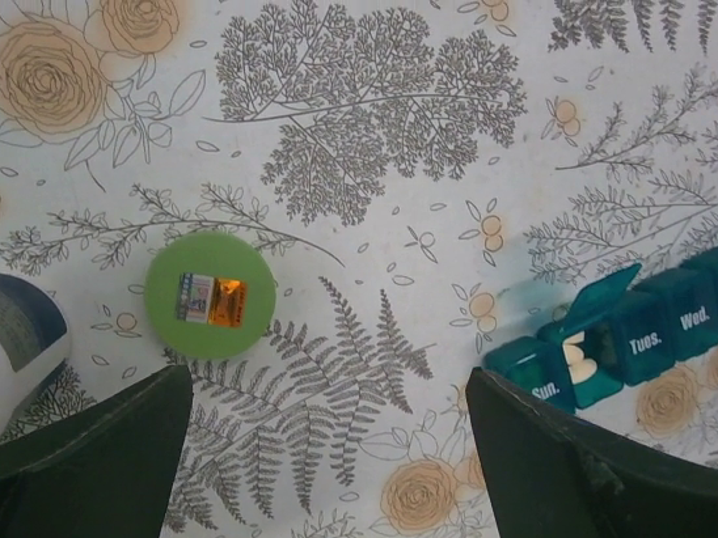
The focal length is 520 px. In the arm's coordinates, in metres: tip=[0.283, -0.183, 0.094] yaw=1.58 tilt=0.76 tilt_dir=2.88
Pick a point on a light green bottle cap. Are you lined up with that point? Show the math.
Light green bottle cap: pixel (208, 282)
Where the gripper would land, going straight down: (288, 334)
Offset right in the picture ≈ -0.033 m
Offset up in the picture ≈ 0.024 m
Picture right, in the arm's axes = (cos(yaw), sin(yaw)) = (cos(1.58), sin(1.58)) = (-0.009, 1.000)
Picture up, in the arm's axes = (-sin(yaw), cos(yaw)) = (-1.000, -0.009)
Move = offset right × picture right + offset up × picture up = -0.033 × (-0.009, 1.000) + 0.024 × (-1.000, -0.009) = (-0.024, -0.033) m
Target = tip + move = (0.283, -0.183) + (-0.024, -0.033) = (0.259, -0.216) m
Distance to move = √((-0.024)² + (-0.033)²) = 0.041 m
Lined up (within 0.02 m)? 0.041 ≥ 0.02, so no
